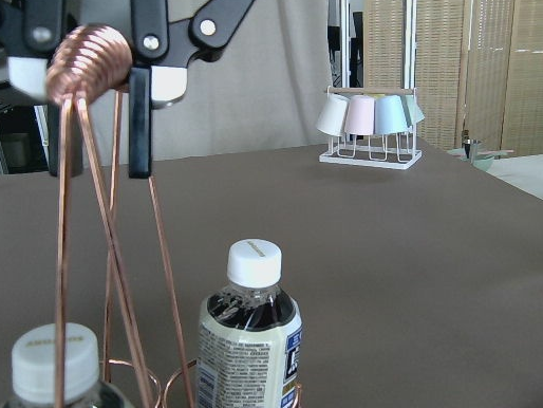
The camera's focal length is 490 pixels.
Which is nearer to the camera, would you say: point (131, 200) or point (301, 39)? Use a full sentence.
From the camera's viewpoint, the closer of point (131, 200) and point (301, 39) is point (131, 200).

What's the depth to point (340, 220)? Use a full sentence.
From where the picture was taken, point (340, 220) is about 86.6 cm away.

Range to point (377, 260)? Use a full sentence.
The distance between the lens and point (377, 260) is 71.3 cm.

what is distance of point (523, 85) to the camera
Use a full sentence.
Point (523, 85) lies at roughly 206.4 cm from the camera.

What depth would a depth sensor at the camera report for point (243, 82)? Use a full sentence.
Relative to the camera, point (243, 82) sits at a depth of 190.9 cm.

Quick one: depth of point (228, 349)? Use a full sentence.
Point (228, 349) sits 28.4 cm from the camera.

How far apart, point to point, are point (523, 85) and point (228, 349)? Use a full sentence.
The distance from point (523, 85) to point (228, 349) is 218.3 cm.

